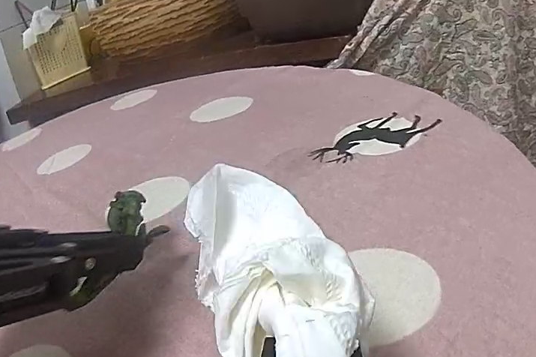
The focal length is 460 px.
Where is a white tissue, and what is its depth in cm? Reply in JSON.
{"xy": [269, 276], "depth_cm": 13.6}
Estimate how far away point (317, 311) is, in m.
0.13
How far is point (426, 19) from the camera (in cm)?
68.3
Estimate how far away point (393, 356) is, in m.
0.19
